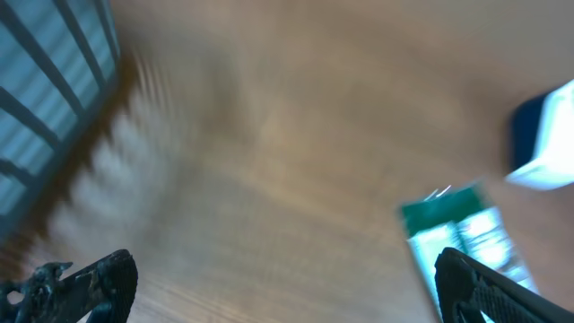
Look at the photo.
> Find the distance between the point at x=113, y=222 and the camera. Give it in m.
Approx. 0.277 m.
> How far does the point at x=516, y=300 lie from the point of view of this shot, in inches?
Approx. 2.5 in.
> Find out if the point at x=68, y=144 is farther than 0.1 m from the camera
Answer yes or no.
Yes.
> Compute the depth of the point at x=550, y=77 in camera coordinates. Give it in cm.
Approx. 49.0 cm.
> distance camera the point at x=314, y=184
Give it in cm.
Approx. 33.6 cm.
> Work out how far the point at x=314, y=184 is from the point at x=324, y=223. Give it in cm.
Approx. 4.6 cm.
